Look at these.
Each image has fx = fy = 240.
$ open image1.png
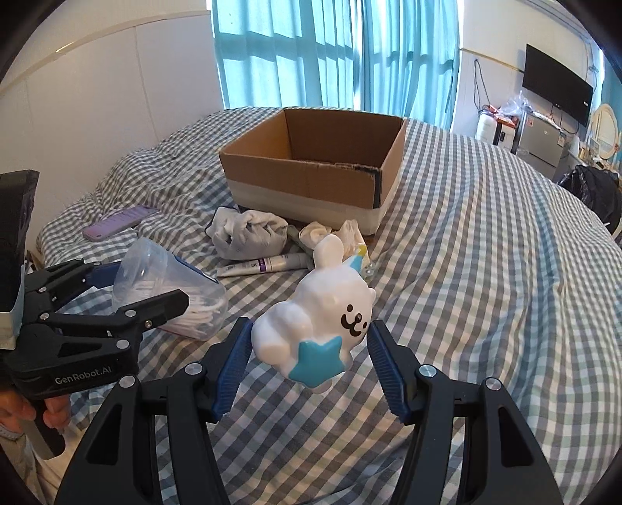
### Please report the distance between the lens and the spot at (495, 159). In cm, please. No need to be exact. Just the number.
38

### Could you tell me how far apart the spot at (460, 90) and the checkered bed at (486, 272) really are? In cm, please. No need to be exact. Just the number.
212

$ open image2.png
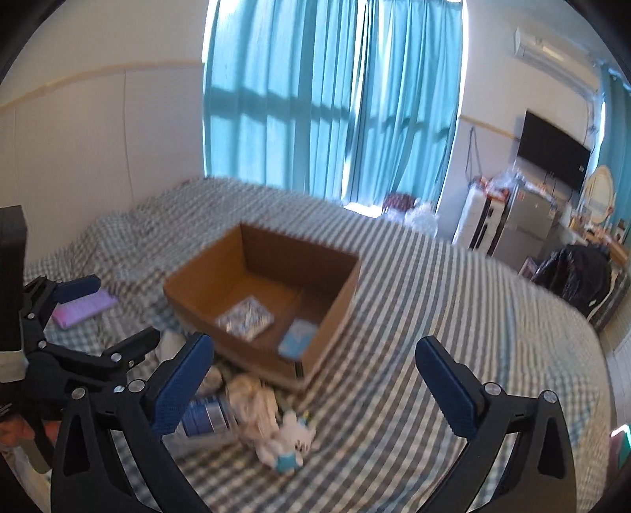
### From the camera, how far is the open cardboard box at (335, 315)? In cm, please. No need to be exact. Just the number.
28

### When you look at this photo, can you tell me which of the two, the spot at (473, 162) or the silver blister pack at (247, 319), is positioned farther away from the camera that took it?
spot at (473, 162)

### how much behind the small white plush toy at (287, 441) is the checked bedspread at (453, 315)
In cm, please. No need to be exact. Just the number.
17

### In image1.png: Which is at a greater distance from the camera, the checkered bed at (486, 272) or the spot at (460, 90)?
spot at (460, 90)

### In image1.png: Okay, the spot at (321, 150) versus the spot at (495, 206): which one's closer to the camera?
spot at (495, 206)

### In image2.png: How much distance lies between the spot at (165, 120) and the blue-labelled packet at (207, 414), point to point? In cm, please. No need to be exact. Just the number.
88

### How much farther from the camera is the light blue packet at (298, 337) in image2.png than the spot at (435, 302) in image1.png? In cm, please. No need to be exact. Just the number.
13

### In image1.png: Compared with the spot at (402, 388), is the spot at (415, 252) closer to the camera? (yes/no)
No

